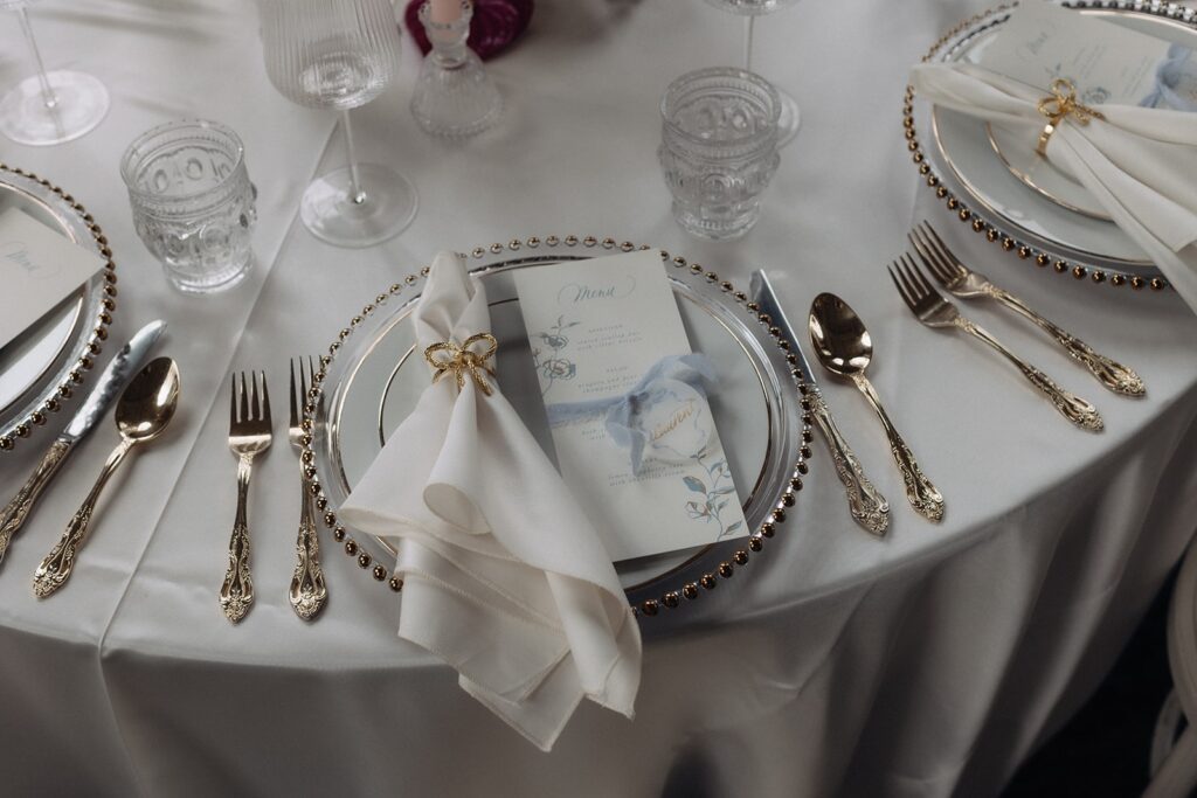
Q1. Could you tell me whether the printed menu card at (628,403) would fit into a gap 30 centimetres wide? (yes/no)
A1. yes

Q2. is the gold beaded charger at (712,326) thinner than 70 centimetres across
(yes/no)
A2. yes

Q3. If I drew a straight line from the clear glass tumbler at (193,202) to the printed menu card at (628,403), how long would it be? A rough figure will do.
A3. 32 centimetres

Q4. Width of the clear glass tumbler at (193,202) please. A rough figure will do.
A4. 9 centimetres

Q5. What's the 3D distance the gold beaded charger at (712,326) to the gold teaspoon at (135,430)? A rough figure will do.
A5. 38 centimetres

